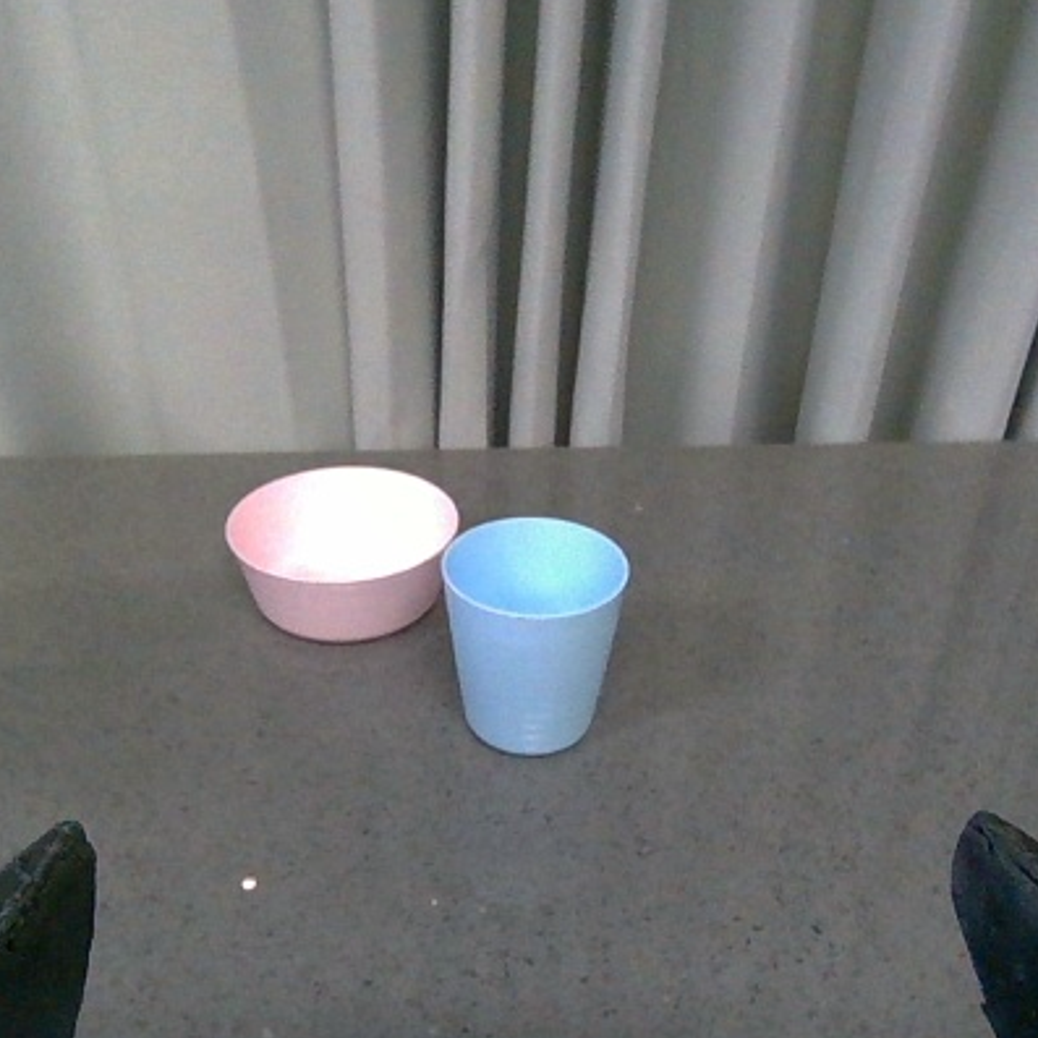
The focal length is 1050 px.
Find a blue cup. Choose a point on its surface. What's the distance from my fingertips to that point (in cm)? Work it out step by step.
Where the fingertips would meet: pixel (516, 847), depth ≈ 10.0 cm
Blue cup: pixel (534, 586), depth ≈ 47.2 cm
Ahead = object depth − fingertip depth = 47.2 − 10.0 = 37.2 cm
Right of the fingertips ≈ 3.7 cm
Down from the fingertips ≈ -3.5 cm
Total distance = √(ahead² + right² + down²) = √(37.2² + 3.7² + (-3.5)²) = 37.5 cm
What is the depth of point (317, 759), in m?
0.45
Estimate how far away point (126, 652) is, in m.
0.52
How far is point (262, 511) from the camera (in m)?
0.57
